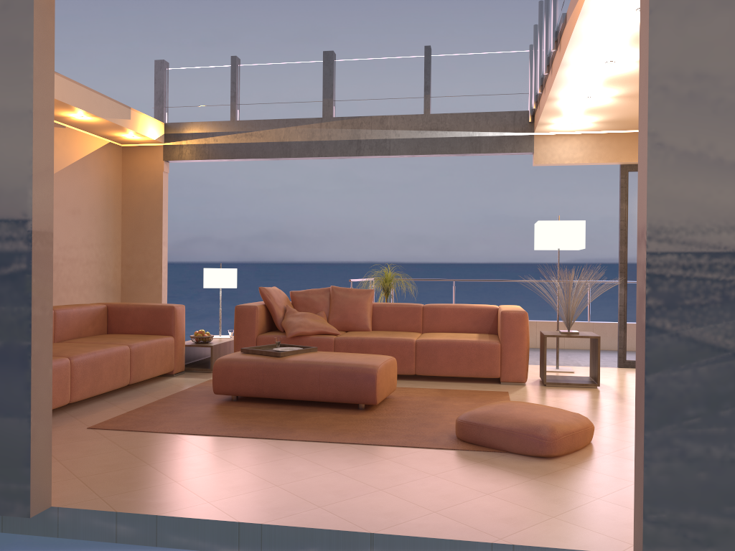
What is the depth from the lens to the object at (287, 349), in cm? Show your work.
Edges: (272, 349), (303, 349)
True size across the view ≈ 23.9 cm
Size in pixels = 303 - 272 = 31 px
Focal length ≈ 640 px
Depth = focal length * true size / size in pixels = 640 * 23.9 / 31 = 493.4 cm
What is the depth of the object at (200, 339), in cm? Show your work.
Edges: (190, 338), (213, 338)
True size across the view ≈ 22.8 cm
Size in pixels = 213 - 190 = 23 px
Depth = focal length * true size / size in pixels = 640 * 22.8 / 23 = 634.4 cm
